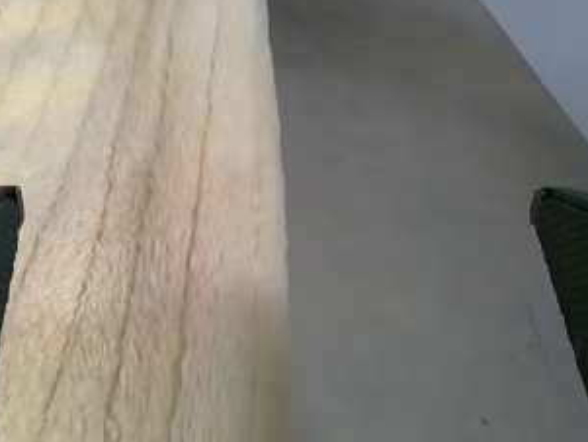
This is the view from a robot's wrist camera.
[INFO] foreground pick, the point at x=106, y=435 vs the point at x=200, y=45: point at x=106, y=435
[INFO] camera-to-point at x=129, y=397 distance (mm): 134
[INFO] the point at x=452, y=57 depth (mm): 320
[INFO] sensor-to-point at x=471, y=276 distance (mm): 208
